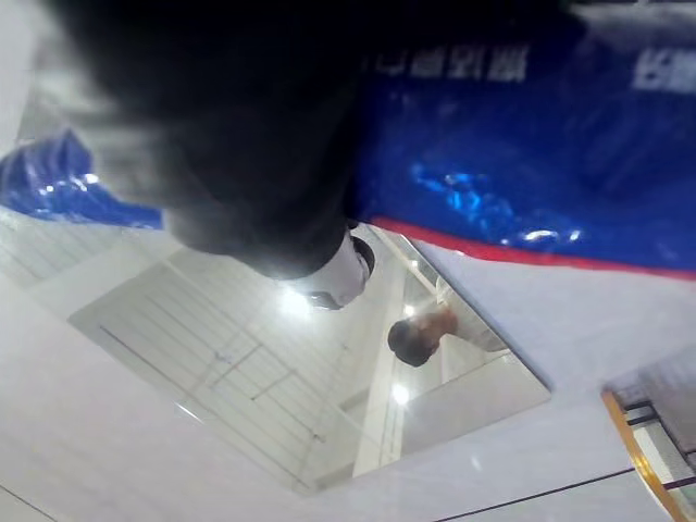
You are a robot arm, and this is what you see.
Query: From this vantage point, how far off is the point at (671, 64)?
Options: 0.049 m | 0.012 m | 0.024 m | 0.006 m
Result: 0.049 m
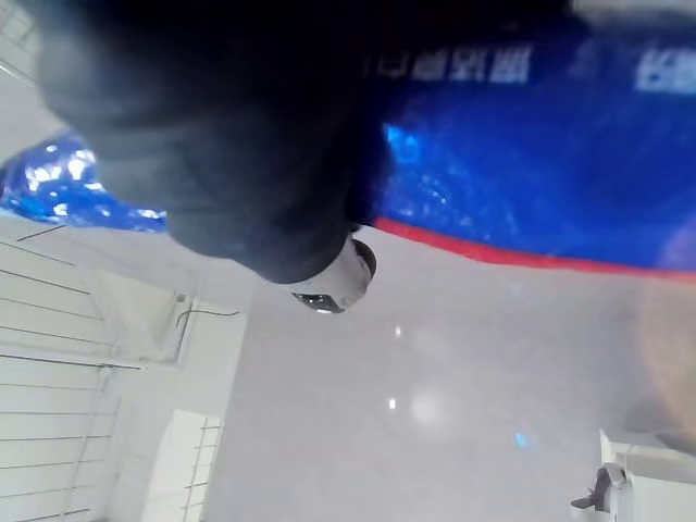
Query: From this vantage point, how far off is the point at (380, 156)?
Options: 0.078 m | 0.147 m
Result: 0.078 m
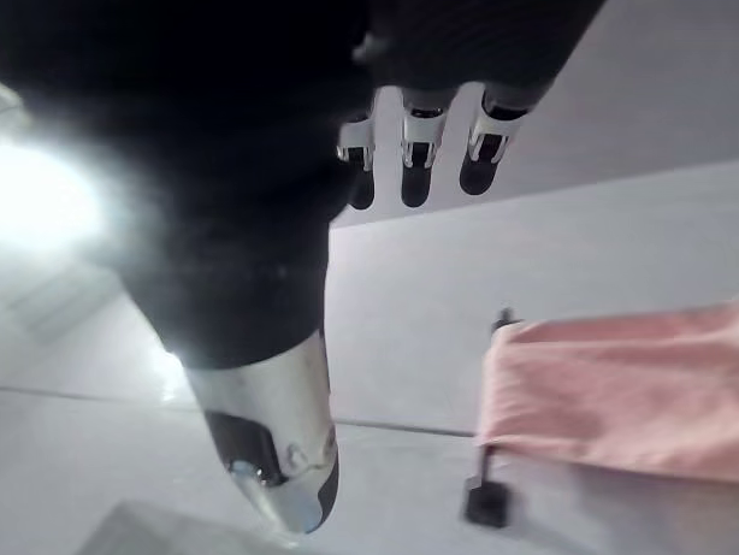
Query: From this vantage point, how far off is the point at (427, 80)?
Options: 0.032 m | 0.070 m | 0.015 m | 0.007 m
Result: 0.070 m
